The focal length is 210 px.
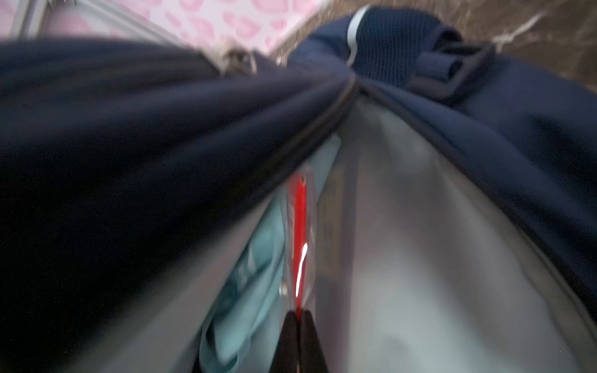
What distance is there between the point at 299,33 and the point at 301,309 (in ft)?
1.44

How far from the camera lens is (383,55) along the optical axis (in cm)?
16.7

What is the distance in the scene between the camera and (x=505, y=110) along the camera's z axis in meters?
0.11

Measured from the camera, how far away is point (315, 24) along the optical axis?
359mm

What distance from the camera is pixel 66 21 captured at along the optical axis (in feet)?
1.43

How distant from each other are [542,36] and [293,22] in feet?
1.29

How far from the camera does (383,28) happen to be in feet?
0.54

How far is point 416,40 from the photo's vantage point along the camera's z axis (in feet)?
0.52

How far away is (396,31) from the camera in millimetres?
161

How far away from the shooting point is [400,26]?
6.31 inches

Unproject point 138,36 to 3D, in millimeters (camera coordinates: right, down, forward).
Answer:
(-376, -335, 498)

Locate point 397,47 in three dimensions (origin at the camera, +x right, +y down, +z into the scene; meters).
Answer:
(0.078, -0.101, 0.162)

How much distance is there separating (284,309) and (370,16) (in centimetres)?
20.7

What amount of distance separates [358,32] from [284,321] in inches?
7.74
